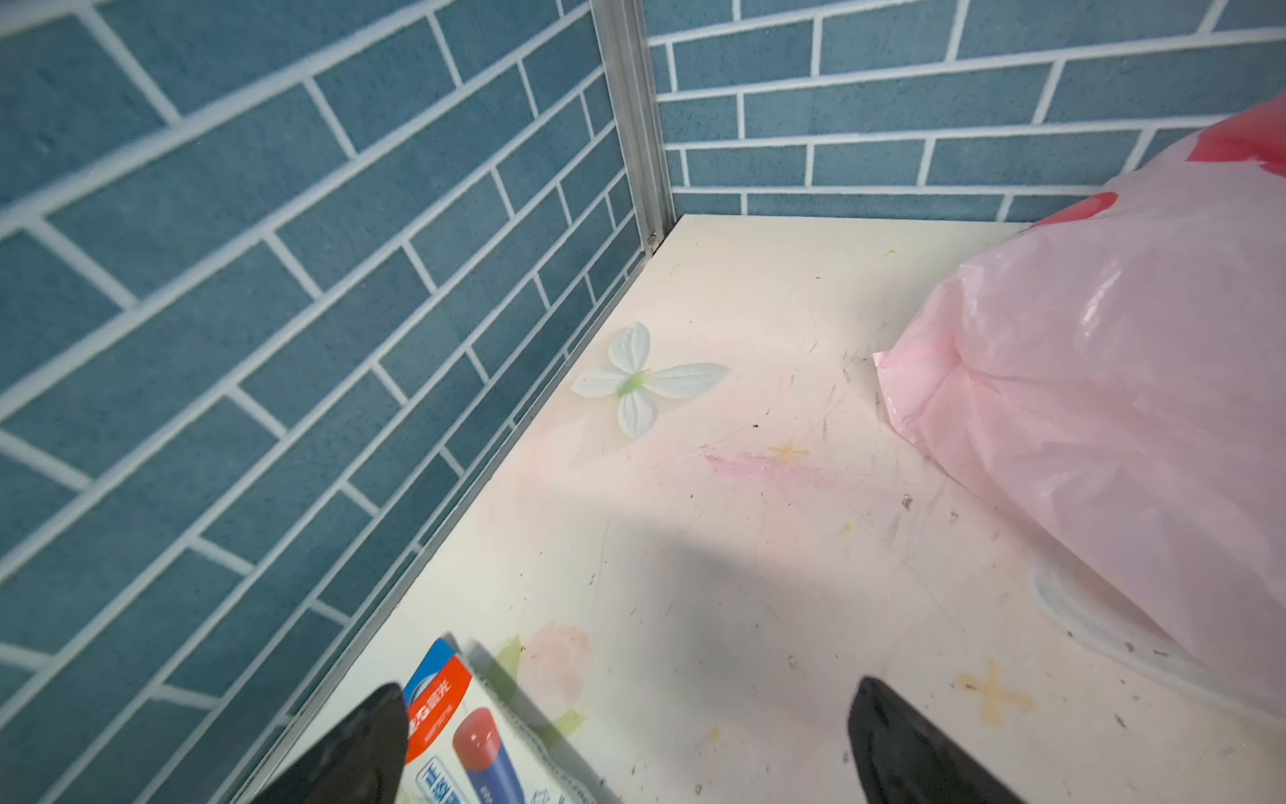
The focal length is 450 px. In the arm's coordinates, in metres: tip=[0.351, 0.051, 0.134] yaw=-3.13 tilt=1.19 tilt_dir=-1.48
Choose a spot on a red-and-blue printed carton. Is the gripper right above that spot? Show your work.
Red-and-blue printed carton: at (446, 723)
Where the gripper would land: (691, 767)
Error right in the picture ≈ -0.115 m
Error up in the picture ≈ 0.019 m
Picture right, in the arm's axes = (cos(yaw), sin(yaw)) = (cos(-3.13), sin(-3.13)) = (-1.000, -0.012)
Picture up, in the arm's axes = (-sin(yaw), cos(yaw)) = (0.012, -1.000)
Move = error right × picture right + error up × picture up = -0.115 × (-1.000, -0.012) + 0.019 × (0.012, -1.000) = (0.115, -0.018) m
New position = tip + move = (0.351, 0.051) + (0.115, -0.018) = (0.466, 0.033) m
Distance to move = √(0.115² + (-0.018)²) = 0.116 m
Lined up (within 0.02 m)? 0.116 ≥ 0.02, so no
